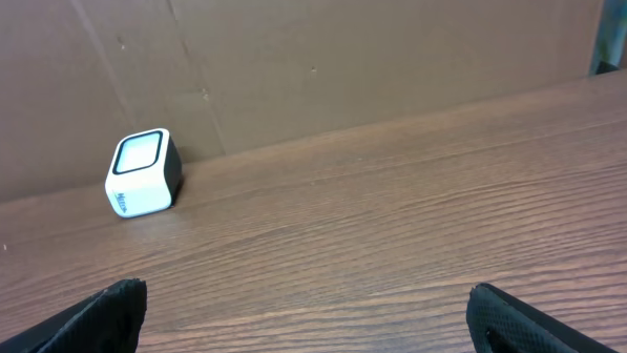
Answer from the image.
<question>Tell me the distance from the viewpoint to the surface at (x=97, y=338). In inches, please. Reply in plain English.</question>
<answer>The surface at (x=97, y=338) sits 2.9 inches from the camera.</answer>
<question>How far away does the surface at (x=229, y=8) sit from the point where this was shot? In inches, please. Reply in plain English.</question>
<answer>The distance between the lens and the surface at (x=229, y=8) is 20.8 inches.</answer>
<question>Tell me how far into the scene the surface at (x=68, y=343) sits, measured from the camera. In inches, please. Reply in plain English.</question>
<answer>In camera coordinates, the surface at (x=68, y=343) has a depth of 2.6 inches.</answer>
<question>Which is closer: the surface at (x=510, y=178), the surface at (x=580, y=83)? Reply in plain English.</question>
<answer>Out of the surface at (x=510, y=178) and the surface at (x=580, y=83), closest to the camera is the surface at (x=510, y=178).</answer>
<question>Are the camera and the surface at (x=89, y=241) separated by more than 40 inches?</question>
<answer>No</answer>
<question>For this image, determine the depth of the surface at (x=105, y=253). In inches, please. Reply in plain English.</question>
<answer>As far as I can tell, the surface at (x=105, y=253) is 17.3 inches from the camera.</answer>
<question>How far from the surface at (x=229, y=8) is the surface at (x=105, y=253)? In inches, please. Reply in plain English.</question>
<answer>The surface at (x=105, y=253) and the surface at (x=229, y=8) are 15.8 inches apart.</answer>
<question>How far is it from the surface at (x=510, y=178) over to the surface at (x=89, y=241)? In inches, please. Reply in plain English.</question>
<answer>As the crow flies, the surface at (x=510, y=178) to the surface at (x=89, y=241) is 22.2 inches.</answer>
